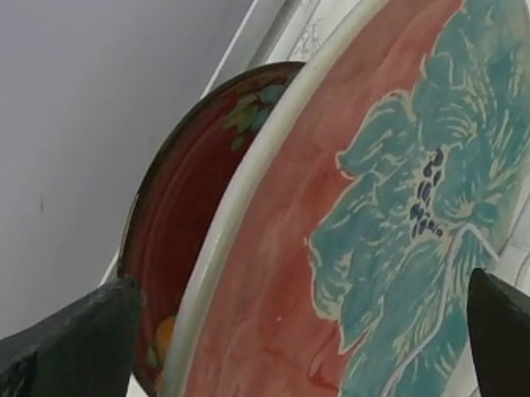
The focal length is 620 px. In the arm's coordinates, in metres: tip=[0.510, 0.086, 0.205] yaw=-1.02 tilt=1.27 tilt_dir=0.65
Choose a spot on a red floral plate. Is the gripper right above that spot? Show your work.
Red floral plate: pixel (319, 345)
Spot straight below the gripper: (302, 291)
Error right in the image ≈ -0.012 m (measured parallel to the ground, though from here the point appears right of the landing spot)
Error up in the image ≈ -0.003 m
Image right, in the arm's axes = (cos(yaw), sin(yaw)) = (cos(-1.02), sin(-1.02)) = (0.523, -0.852)
Image up, in the arm's axes = (-sin(yaw), cos(yaw)) = (0.852, 0.523)
Move = error right × image right + error up × image up = -0.012 × (0.523, -0.852) + (-0.003) × (0.852, 0.523) = (-0.009, 0.009) m
Target = tip + move = (0.510, 0.086) + (-0.009, 0.009) = (0.501, 0.095) m
Distance to move = √((-0.009)² + 0.009²) = 0.013 m
Lined up (within 0.02 m)? 0.013 < 0.02, so yes
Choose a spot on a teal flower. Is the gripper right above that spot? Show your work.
Teal flower: pixel (434, 158)
Spot straight below the gripper: (302, 291)
Error right in the image ≈ 0.029 m
Error up in the image ≈ 0.066 m
Image right, in the arm's axes = (cos(yaw), sin(yaw)) = (cos(-1.02), sin(-1.02)) = (0.523, -0.852)
Image up, in the arm's axes = (-sin(yaw), cos(yaw)) = (0.852, 0.523)
Move = error right × image right + error up × image up = 0.029 × (0.523, -0.852) + 0.066 × (0.852, 0.523) = (0.071, 0.010) m
Target = tip + move = (0.510, 0.086) + (0.071, 0.010) = (0.581, 0.096) m
Distance to move = √(0.071² + 0.010²) = 0.072 m
Lined up (within 0.02 m)? 0.072 ≥ 0.02, so no
